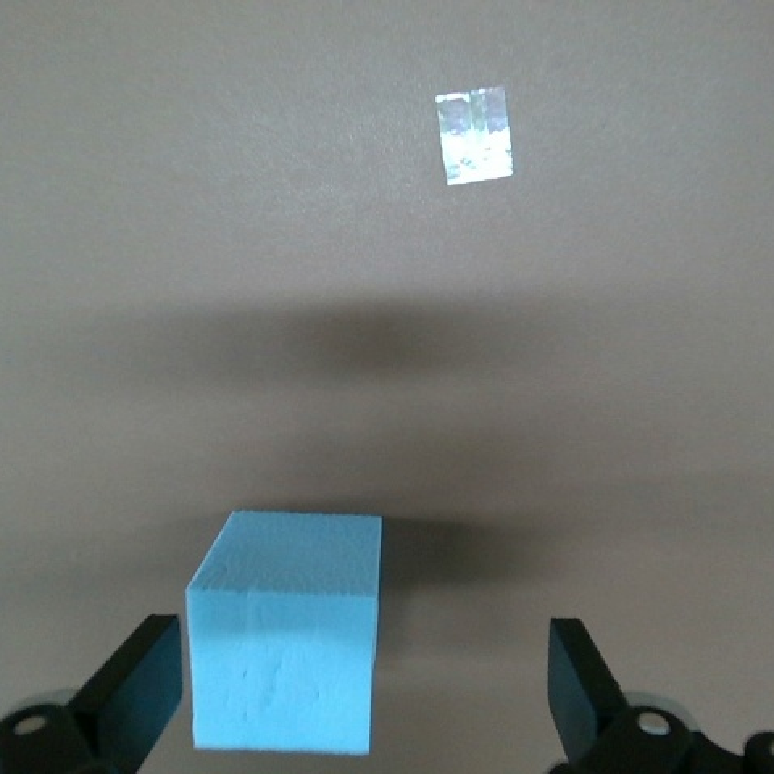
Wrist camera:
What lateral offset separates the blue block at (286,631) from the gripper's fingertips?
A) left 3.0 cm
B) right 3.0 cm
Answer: A)
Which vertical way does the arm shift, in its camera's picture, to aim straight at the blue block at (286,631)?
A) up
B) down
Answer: B)
